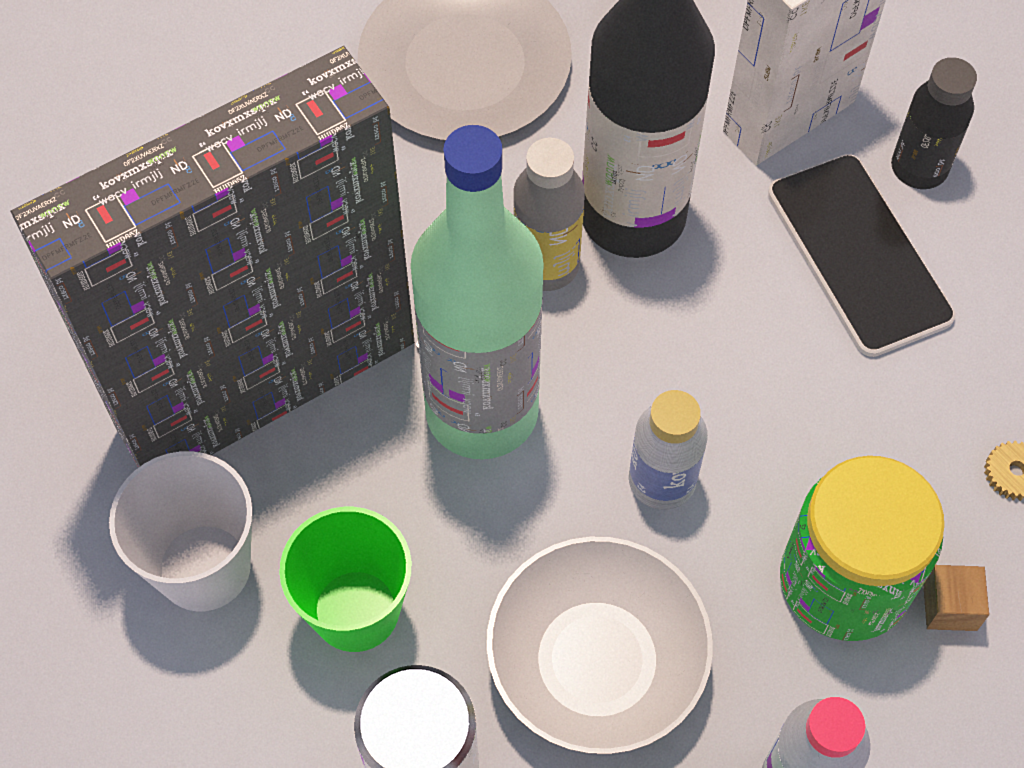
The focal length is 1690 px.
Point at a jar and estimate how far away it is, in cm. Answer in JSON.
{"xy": [862, 548], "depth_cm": 97.1}
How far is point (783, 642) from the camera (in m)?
1.06
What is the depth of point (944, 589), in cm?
104.1
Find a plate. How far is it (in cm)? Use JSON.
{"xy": [465, 62], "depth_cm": 125.7}
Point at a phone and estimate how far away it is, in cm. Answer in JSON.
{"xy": [861, 255], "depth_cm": 117.7}
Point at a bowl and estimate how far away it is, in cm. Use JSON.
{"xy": [599, 645], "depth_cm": 105.4}
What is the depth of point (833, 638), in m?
1.06
